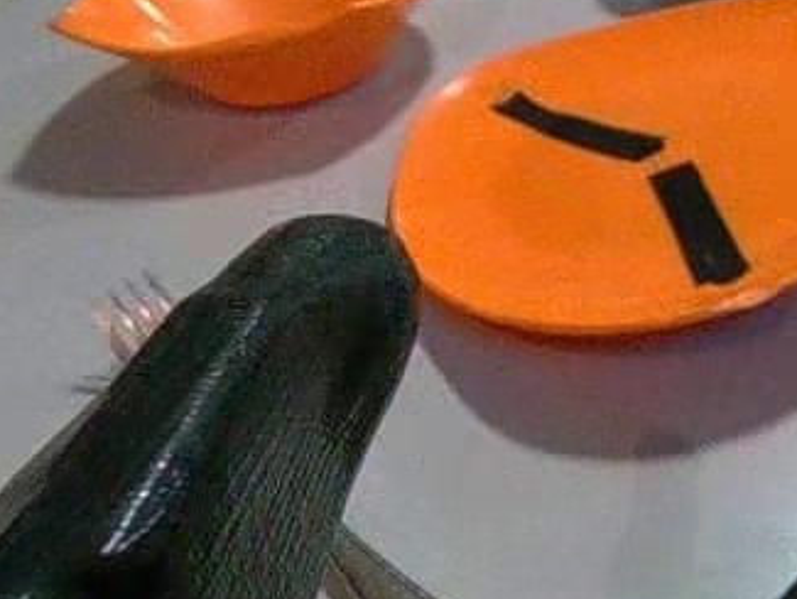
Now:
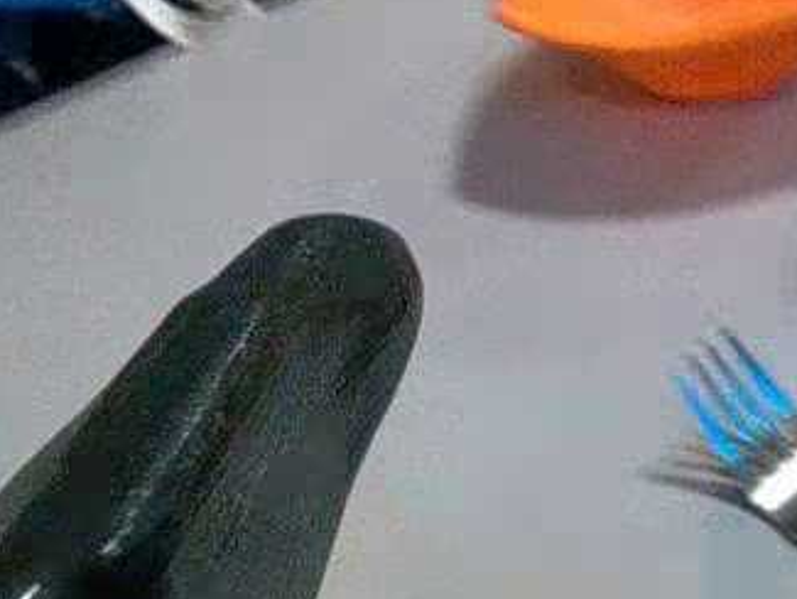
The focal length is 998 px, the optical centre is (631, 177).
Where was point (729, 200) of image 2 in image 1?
[235, 185]
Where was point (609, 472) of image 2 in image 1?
[35, 387]
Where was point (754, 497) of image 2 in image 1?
hidden
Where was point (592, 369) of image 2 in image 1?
[59, 313]
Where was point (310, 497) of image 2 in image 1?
on the gripper
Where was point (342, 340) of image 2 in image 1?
on the gripper
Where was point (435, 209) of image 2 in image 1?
out of view
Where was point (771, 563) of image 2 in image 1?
hidden
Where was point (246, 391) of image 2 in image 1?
on the gripper
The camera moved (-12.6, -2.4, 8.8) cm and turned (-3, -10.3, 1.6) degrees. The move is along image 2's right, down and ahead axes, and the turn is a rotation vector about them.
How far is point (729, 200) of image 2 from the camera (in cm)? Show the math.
Match in image 1: (235, 185)
Lens distortion: small
With the camera's turn undone = (235, 185) rotated by (3, 10.3, -1.6) degrees = (430, 142)
Shift in x = 430 − 729 = -299 px
Pixels from centre = 430 − 631 = -201 px
Depth = (focal length × move right − pixels from centre × move ahead) / shift = (998 × (-12.6) − (-201) × 8.8) / (-299) = (-12574.8 − (-1768.8)) / (-299) = -10806 / (-299) = 36.1 cm
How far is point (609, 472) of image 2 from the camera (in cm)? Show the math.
Match in image 1: (35, 387)
Lens distortion: small
With the camera's turn undone = (35, 387) rotated by (3, 10.3, -1.6) degrees = (266, 331)
Shift in x = 266 − 609 = -343 px
Pixels from centre = 266 − 631 = -365 px
Depth = (focal length × move right − pixels from centre × move ahead) / shift = (998 × (-12.6) − (-365) × 8.8) / (-343) = (-12574.8 − (-3212)) / (-343) = -9362.8 / (-343) = 27.3 cm
